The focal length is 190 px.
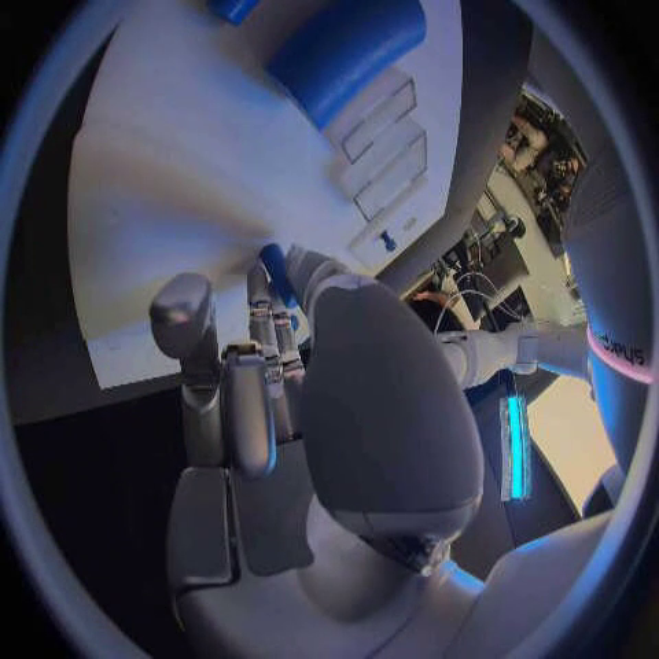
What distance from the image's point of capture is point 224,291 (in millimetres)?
139

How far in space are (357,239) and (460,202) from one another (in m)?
0.279

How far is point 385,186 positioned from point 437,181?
12.1cm

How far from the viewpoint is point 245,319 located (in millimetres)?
199

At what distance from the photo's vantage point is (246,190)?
87mm

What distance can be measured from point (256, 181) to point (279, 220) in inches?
1.29

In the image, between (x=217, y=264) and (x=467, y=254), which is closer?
(x=217, y=264)

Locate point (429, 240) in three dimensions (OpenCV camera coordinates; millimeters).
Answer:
(234, -158, 363)

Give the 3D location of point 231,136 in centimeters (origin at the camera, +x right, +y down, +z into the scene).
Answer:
(-4.4, -7.1, 6.1)

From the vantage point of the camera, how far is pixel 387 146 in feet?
0.313

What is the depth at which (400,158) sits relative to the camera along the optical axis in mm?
105

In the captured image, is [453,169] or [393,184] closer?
[393,184]

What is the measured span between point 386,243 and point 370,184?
0.097 m

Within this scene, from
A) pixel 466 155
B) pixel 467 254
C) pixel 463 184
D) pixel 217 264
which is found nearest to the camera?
pixel 217 264

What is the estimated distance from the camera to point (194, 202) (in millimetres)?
73

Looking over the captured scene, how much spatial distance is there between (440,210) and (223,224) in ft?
1.063

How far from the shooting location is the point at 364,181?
0.370 feet

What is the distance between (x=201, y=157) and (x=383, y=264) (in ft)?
1.013

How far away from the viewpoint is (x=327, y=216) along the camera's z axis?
0.470 ft

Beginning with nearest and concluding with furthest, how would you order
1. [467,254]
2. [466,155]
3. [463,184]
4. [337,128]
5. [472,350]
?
[337,128] < [466,155] < [463,184] < [472,350] < [467,254]

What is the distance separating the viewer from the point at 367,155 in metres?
0.097

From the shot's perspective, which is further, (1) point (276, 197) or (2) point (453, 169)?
(2) point (453, 169)

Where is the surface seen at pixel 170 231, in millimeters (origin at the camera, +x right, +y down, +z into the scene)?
(-84, -42, 74)
